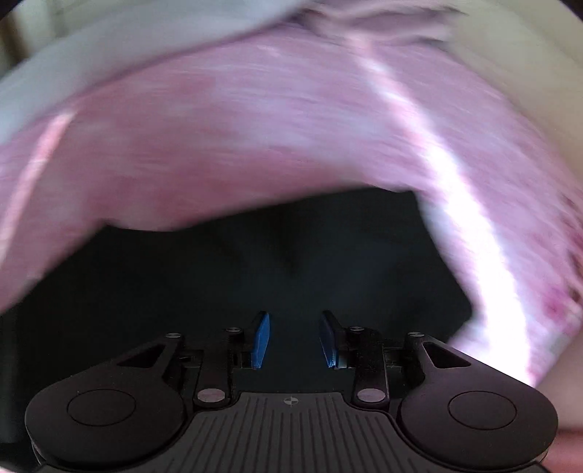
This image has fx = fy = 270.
1. Which is nearer to us in this shot, the point at <143, 94> or the point at <331, 336>?
the point at <331, 336>
2. From the camera, how far is the point at <244, 36>?
It's about 48 cm away.
3. Less than 80 cm from the camera: is that where the point at <464, 106> is?
yes
4. The point at <244, 36> is how far from the point at <347, 191>?
Close to 51 cm.
5. Give me the direct distance from the point at <331, 336> to the point at <143, 94>.
Around 50 cm, point to point.
6. Quick one: depth of the point at <347, 191>?
27 cm from the camera.
7. Guess how far the point at <390, 110> is from the lens.
It's roughly 36 cm from the lens.
